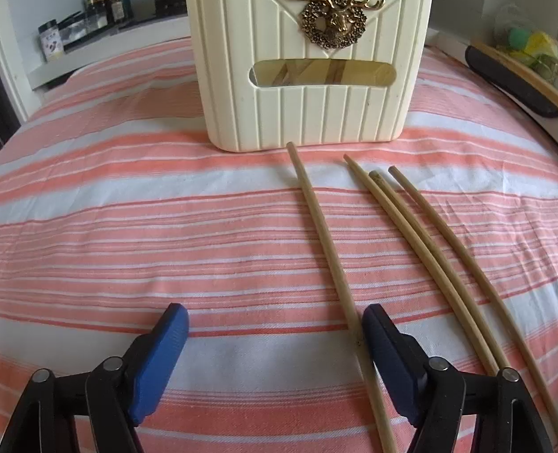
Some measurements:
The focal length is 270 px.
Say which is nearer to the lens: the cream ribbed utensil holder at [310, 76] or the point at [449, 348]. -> point at [449, 348]
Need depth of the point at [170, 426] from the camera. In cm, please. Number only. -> 8.4
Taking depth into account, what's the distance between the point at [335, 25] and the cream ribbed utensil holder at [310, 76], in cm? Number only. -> 3.9
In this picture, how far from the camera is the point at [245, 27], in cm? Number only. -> 12.1
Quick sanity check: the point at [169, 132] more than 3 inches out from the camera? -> Yes.
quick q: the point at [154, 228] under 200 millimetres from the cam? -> Yes.
